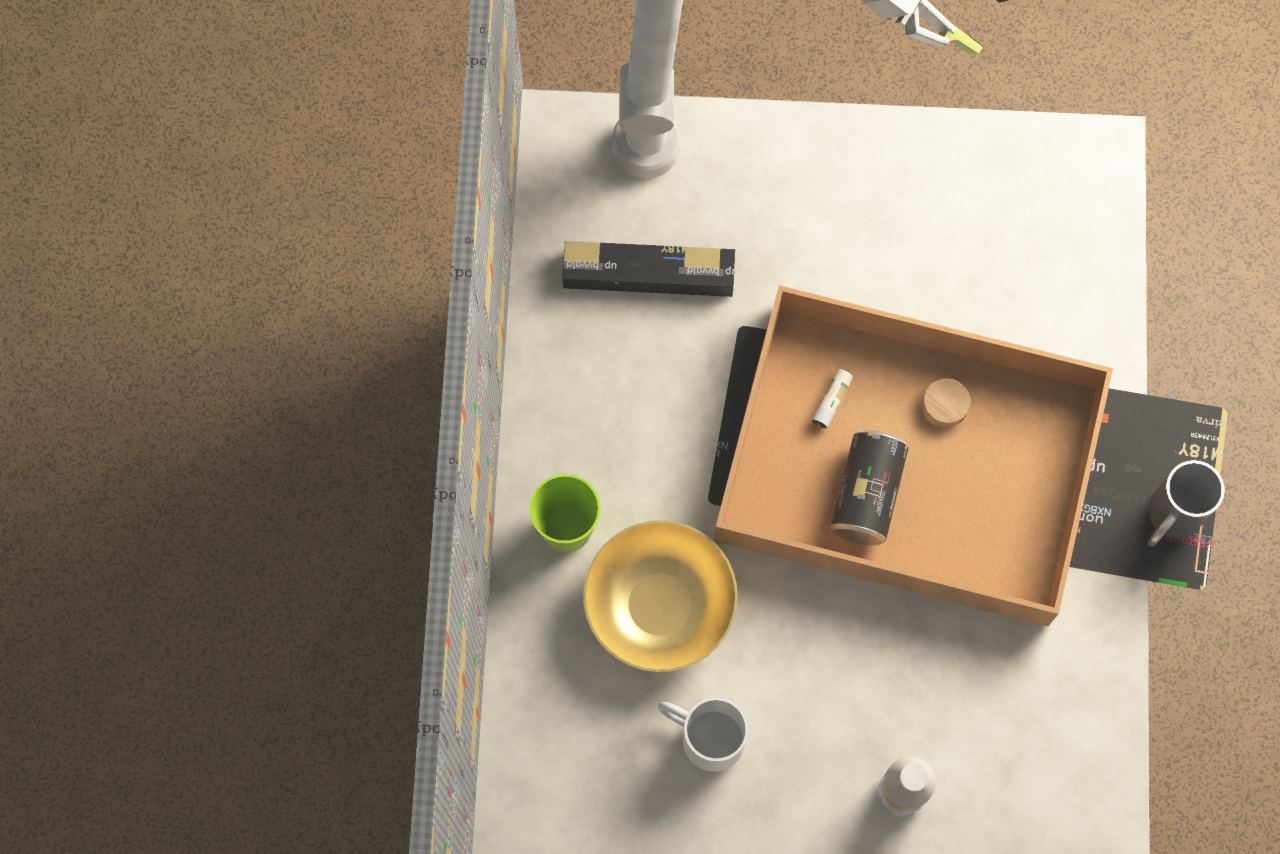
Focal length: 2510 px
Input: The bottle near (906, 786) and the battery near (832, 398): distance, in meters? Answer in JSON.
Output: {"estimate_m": 0.49}
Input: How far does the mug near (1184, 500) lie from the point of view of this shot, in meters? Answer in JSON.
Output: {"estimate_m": 2.94}
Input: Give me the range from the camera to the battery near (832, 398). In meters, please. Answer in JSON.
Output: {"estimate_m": 2.95}
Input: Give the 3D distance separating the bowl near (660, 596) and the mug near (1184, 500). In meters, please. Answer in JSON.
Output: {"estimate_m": 0.63}
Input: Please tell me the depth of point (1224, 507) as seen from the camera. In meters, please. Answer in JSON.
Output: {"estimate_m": 3.73}
